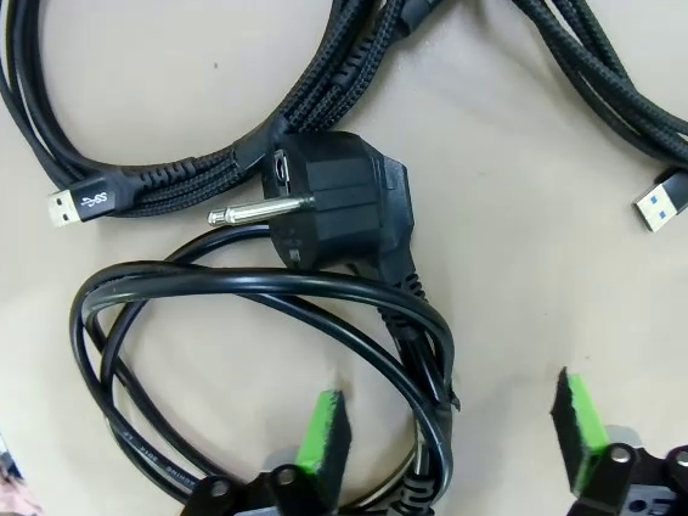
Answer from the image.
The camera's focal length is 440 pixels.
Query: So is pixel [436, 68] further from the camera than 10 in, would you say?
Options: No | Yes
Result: No
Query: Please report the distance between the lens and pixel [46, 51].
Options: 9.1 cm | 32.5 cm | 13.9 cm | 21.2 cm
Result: 13.9 cm
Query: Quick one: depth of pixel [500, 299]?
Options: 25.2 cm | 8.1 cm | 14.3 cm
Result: 14.3 cm
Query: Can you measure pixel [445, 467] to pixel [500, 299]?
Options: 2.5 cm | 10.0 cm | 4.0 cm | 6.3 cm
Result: 6.3 cm
